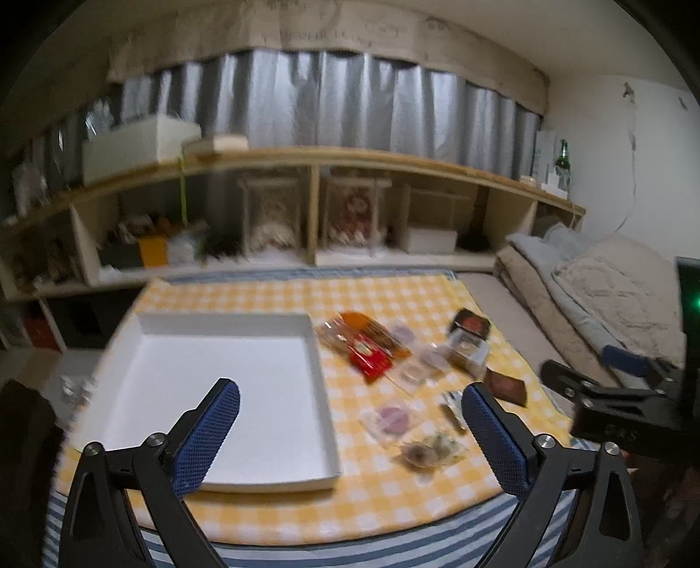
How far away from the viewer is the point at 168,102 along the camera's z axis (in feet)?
1.832

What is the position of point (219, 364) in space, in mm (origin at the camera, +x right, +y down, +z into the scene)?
(-187, 79, 364)

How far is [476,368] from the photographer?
1.300 ft

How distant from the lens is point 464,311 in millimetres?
497

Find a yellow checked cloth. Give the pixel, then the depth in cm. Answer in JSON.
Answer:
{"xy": [385, 302], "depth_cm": 54.2}

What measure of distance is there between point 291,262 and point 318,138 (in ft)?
1.399

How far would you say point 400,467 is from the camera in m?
0.272

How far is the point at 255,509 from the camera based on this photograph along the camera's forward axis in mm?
204

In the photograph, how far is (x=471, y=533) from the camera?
7.76 inches

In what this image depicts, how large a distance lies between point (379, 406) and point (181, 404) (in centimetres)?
25.8

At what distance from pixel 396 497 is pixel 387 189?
0.710 m

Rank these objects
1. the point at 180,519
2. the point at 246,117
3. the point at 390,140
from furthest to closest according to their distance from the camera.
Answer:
the point at 390,140 → the point at 246,117 → the point at 180,519

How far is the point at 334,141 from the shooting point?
748 millimetres

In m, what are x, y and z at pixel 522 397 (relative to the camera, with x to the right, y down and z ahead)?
(0.264, 0.137, 0.354)

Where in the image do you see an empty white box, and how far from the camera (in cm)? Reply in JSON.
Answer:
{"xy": [266, 393], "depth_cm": 33.7}

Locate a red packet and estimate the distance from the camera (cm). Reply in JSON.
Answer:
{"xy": [370, 356], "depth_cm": 40.0}

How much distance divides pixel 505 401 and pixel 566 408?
4.80 inches

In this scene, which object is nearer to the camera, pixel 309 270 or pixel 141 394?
pixel 141 394

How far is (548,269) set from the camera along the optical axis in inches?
21.90

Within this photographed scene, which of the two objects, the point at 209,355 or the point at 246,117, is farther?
the point at 246,117
